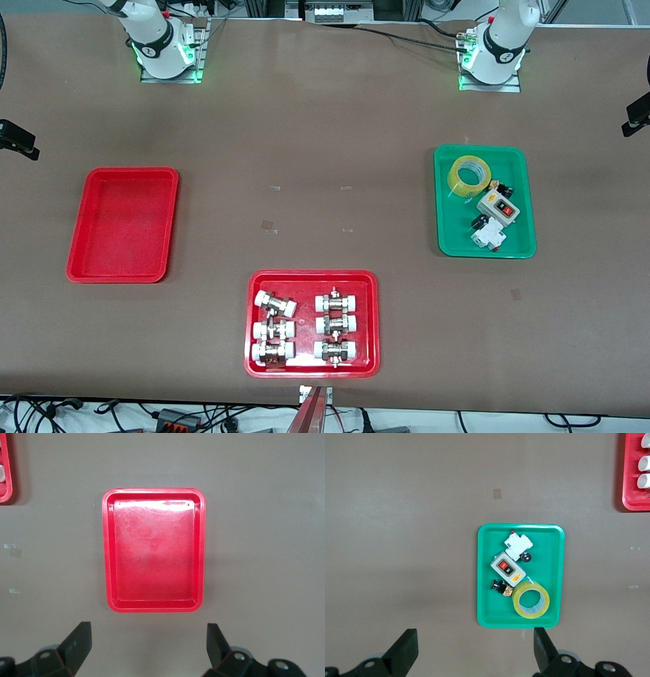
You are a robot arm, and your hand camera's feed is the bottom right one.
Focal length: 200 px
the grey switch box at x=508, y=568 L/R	Right.
